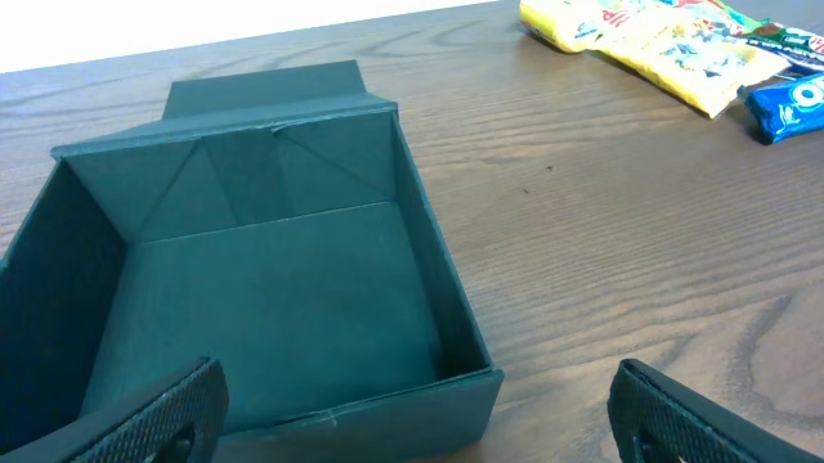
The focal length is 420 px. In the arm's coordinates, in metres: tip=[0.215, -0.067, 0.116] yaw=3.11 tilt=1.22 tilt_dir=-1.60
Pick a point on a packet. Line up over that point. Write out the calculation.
Packet: at (786, 104)
Spot straight below the gripper: below the picture
Offset right in the picture ≈ 0.318 m
Offset up in the picture ≈ 0.285 m
Picture right, in the arm's axes = (cos(yaw), sin(yaw)) = (cos(3.11), sin(3.11)) = (-1.000, 0.032)
Picture up, in the arm's axes = (-sin(yaw), cos(yaw)) = (-0.032, -1.000)
Move = offset right · picture right + offset up · picture up = 0.318 · (-1.000, 0.032) + 0.285 · (-0.032, -1.000) = (-0.327, -0.275) m
Goal = tip + move = (0.215, -0.067) + (-0.327, -0.275) = (-0.112, -0.342) m
Length of the move = √((-0.327)² + (-0.275)²) = 0.427 m
Lined up to begin with (within 0.02 m)? 0.427 ≥ 0.02, so no
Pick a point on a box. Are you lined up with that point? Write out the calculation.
Box: at (229, 239)
Spot straight below the gripper: below the picture
Offset right in the picture ≈ -0.132 m
Offset up in the picture ≈ 0.157 m
Picture right, in the arm's axes = (cos(yaw), sin(yaw)) = (cos(3.11), sin(3.11)) = (-1.000, 0.032)
Picture up, in the arm's axes = (-sin(yaw), cos(yaw)) = (-0.032, -1.000)
Move = offset right · picture right + offset up · picture up = -0.132 · (-1.000, 0.032) + 0.157 · (-0.032, -1.000) = (0.127, -0.161) m
Goal = tip + move = (0.215, -0.067) + (0.127, -0.161) = (0.342, -0.228) m
Length of the move = √(0.127² + (-0.161)²) = 0.205 m
Lined up (within 0.02 m)? 0.205 ≥ 0.02, so no
